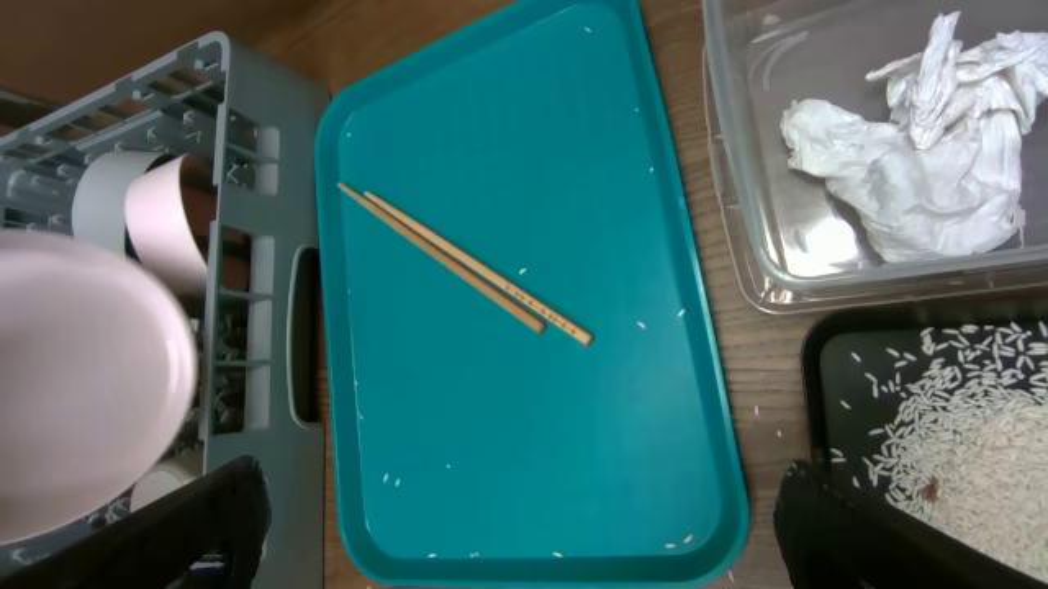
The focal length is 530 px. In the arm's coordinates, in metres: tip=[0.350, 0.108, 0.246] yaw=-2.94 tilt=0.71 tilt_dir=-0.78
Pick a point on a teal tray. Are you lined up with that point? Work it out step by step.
Teal tray: pixel (536, 455)
Going straight down, the gripper lands at: (700, 405)
Offset right in the picture ≈ -0.109 m
Offset up in the picture ≈ -0.037 m
Picture right, in the arm's axes = (cos(yaw), sin(yaw)) = (cos(-2.94), sin(-2.94)) = (-0.980, -0.200)
Picture up, in the arm's axes = (-sin(yaw), cos(yaw)) = (0.200, -0.980)
Move = offset right × picture right + offset up × picture up = -0.109 × (-0.980, -0.200) + (-0.037) × (0.200, -0.980) = (0.099, 0.058) m
Goal = tip + move = (0.350, 0.108) + (0.099, 0.058) = (0.449, 0.166) m
Length of the move = √(0.099² + 0.058²) = 0.115 m
Lined up (within 0.02 m)? 0.115 ≥ 0.02, so no
